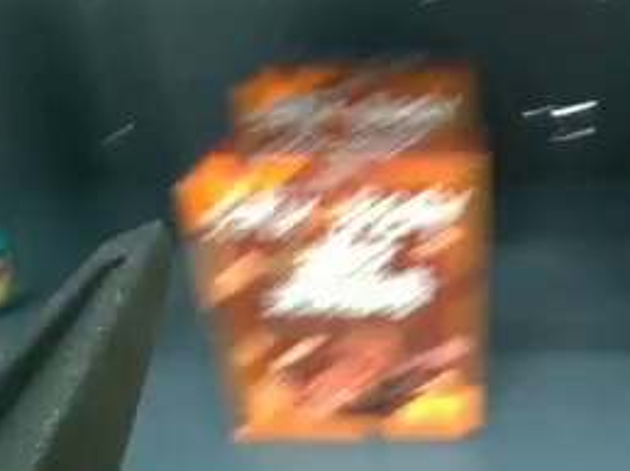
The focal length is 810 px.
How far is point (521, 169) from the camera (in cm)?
62.2
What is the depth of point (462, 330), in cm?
41.7
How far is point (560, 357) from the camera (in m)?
0.502
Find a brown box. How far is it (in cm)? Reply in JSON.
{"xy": [335, 201], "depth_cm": 38.2}
